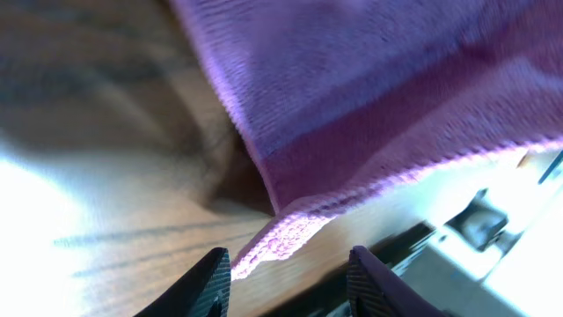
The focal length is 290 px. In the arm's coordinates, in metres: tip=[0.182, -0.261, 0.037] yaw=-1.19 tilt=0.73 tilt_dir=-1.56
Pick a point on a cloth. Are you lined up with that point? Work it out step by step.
Cloth: pixel (378, 91)
Going straight down, the gripper lands at: (210, 181)
Error right in the picture ≈ 0.085 m
Error up in the picture ≈ 0.024 m
Picture right, in the arm's axes = (cos(yaw), sin(yaw)) = (cos(-1.19), sin(-1.19)) = (0.372, -0.928)
Picture up, in the arm's axes = (-sin(yaw), cos(yaw)) = (0.928, 0.372)
Move = error right * picture right + error up * picture up = 0.085 * (0.372, -0.928) + 0.024 * (0.928, 0.372) = (0.054, -0.070) m
Target = tip + move = (0.182, -0.261) + (0.054, -0.070) = (0.236, -0.331) m
Length of the move = sqrt(0.054^2 + (-0.070)^2) = 0.088 m
Lined up (within 0.02 m)? 0.088 >= 0.02, so no
